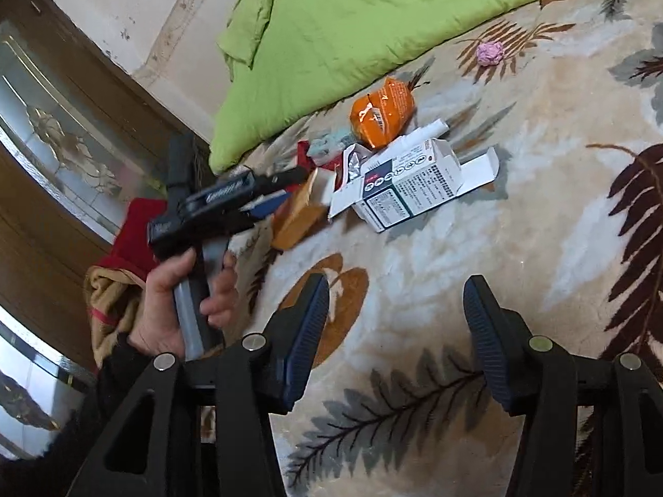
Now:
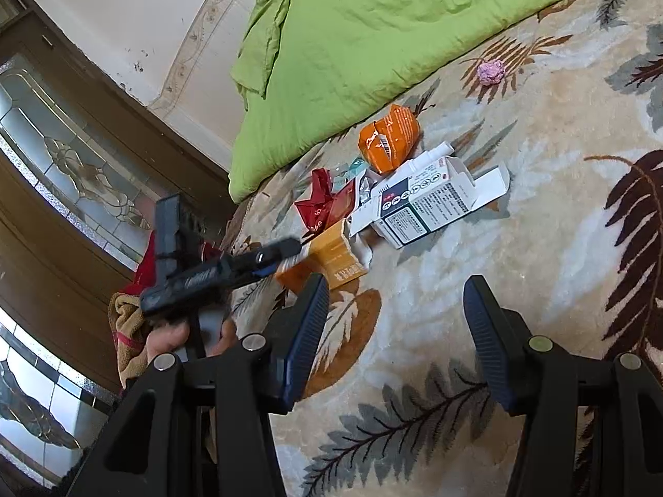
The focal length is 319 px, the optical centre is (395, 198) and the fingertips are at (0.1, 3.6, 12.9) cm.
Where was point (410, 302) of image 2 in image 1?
[399, 283]
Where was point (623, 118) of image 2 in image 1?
[626, 109]
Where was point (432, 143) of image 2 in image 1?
[425, 120]
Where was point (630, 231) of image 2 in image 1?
[633, 223]
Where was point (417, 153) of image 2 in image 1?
[410, 129]
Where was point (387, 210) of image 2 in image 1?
[369, 191]
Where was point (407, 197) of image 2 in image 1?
[390, 179]
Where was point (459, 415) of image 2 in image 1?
[452, 405]
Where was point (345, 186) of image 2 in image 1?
[332, 160]
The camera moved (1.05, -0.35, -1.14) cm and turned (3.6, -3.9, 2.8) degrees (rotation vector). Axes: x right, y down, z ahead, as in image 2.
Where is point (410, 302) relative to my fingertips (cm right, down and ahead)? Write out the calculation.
In image 1: (399, 283)
Lens distortion: small
With the camera's turn undone = (399, 283) rotated by (-3.6, 3.9, -2.8) degrees = (426, 304)
Disparity in x = 426 − 410 = 16 px
Pixels from centre = 426 − 395 = 31 px
Depth = (focal length × move right − pixels from centre × move ahead) / disparity = (319 × 1.05 − 31 × (-1.14)) / 16 = (334.95 − (-35.34)) / 16 = 370.29 / 16 = 23.1 cm
Right of the camera ≈ 1.1 cm
Down from the camera ≈ 7.8 cm
Offset = (right, down, depth) − fingertips = (1.1, 7.8, 23.1) − (0.1, 3.6, 12.9) = (1.0, 4.2, 10.2) cm
Would closing now pinch that exact spot? no
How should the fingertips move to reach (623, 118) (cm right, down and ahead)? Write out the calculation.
In image 1: (626, 109)
Lens distortion: too large to triangulate
Depth ≈ 18.4 cm
Right of the camera ≈ 16.7 cm
Down from the camera ≈ -5.9 cm
Offset = (right, down, depth) − fingertips = (16.7, -5.9, 18.4) − (0.1, 3.6, 12.9) = (16.6, -9.5, 5.5) cm
Would closing now pinch that exact spot? no
